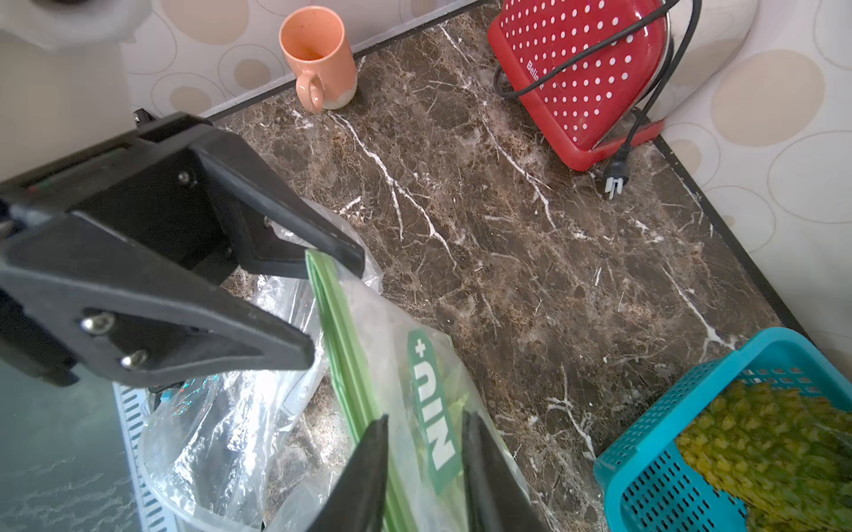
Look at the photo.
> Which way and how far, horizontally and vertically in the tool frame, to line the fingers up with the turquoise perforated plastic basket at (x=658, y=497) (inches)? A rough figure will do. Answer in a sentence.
Aligning the claw with the turquoise perforated plastic basket at (x=658, y=497) in gripper coordinates takes 11 inches right and 12 inches down.
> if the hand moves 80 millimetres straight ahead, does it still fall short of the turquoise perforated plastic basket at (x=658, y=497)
Yes
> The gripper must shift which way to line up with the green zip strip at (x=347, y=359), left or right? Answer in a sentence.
Relative to my fingers, the green zip strip at (x=347, y=359) is on my left.
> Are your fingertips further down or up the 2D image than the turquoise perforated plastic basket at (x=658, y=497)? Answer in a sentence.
In the 2D image, the fingertips appear further up.
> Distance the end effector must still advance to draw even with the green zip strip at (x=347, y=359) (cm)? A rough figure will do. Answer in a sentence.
Along where the gripper points, the separation between its tips and the green zip strip at (x=347, y=359) is 2 centimetres.
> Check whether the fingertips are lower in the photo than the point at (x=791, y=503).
No.
